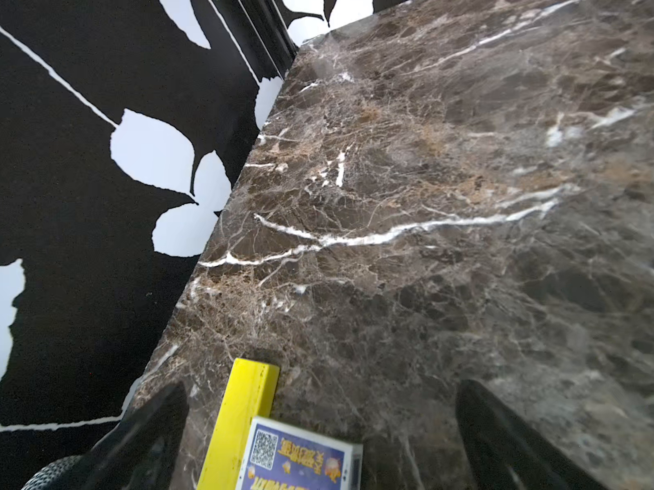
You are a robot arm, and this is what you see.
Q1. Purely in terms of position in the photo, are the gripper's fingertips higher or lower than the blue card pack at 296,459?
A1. higher

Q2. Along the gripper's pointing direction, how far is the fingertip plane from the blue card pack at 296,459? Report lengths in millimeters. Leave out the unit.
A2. 12

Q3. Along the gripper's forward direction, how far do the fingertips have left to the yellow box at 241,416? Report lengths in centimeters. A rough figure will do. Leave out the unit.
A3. 4

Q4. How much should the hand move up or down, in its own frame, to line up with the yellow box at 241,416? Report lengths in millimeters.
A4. down: 74

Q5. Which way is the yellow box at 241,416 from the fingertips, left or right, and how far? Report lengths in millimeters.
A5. left: 44

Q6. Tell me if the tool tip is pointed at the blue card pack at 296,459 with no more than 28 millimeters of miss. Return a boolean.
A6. false

